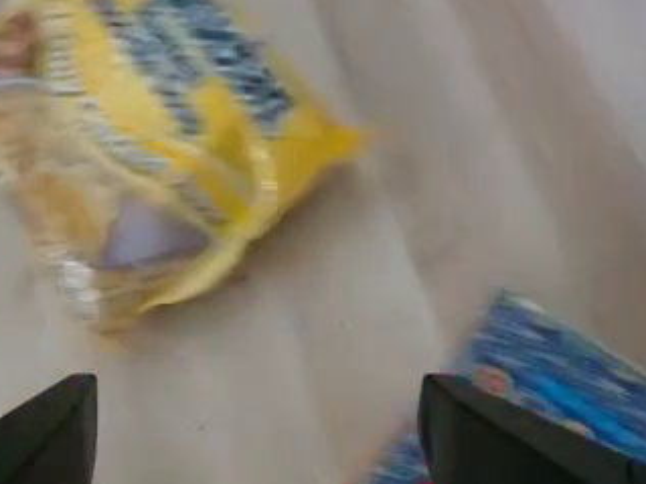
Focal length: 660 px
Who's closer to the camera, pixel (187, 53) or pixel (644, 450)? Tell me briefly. Pixel (644, 450).
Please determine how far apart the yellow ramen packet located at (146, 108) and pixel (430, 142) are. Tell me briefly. Approximately 9.8 cm.
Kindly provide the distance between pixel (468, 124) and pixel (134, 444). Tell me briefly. Straight line: 16.5 cm.
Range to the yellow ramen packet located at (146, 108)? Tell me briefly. About 21.9 cm from the camera.
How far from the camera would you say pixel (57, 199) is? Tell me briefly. It's roughly 21.5 cm from the lens.
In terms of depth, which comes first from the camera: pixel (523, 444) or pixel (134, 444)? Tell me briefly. Pixel (523, 444) is closer.
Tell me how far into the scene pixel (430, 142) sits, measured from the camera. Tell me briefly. Estimated at 24.0 cm.
